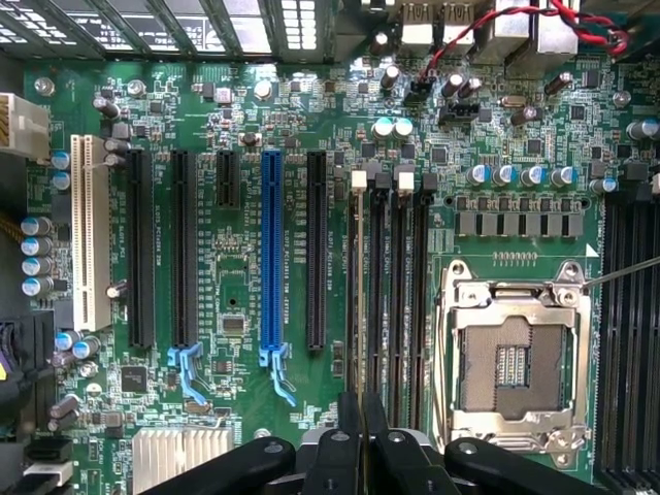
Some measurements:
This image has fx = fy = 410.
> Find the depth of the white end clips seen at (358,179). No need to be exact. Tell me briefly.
The white end clips seen at (358,179) is at a depth of 7 in.
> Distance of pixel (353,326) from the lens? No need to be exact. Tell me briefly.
The camera sees pixel (353,326) at a depth of 8 in.
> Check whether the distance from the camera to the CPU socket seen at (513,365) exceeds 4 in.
Yep.
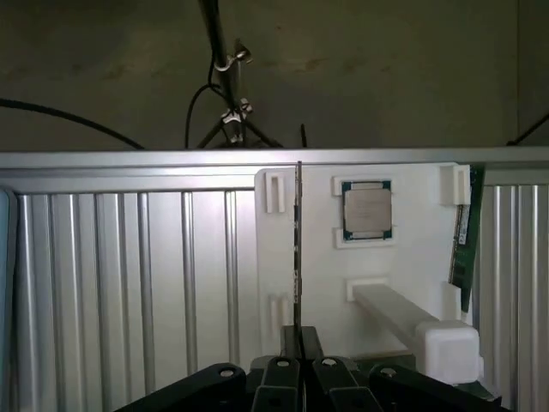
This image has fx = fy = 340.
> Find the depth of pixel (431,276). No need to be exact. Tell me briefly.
Pixel (431,276) is at a depth of 12 in.
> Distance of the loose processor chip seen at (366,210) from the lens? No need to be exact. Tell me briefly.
The camera sees the loose processor chip seen at (366,210) at a depth of 12 in.
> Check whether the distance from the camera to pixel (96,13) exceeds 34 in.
Yep.
